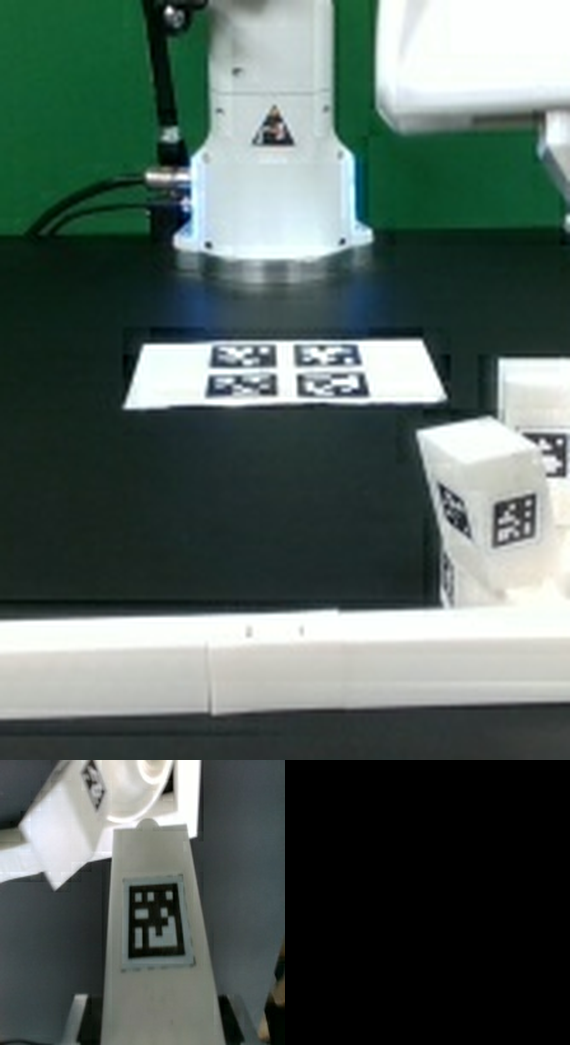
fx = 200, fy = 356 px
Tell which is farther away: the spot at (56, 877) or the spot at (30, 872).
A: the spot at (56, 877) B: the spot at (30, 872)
B
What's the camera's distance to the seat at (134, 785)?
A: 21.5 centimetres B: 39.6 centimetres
A
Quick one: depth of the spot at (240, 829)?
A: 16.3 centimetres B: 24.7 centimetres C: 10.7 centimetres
B
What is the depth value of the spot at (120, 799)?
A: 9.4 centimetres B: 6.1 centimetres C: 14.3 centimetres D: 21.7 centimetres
D
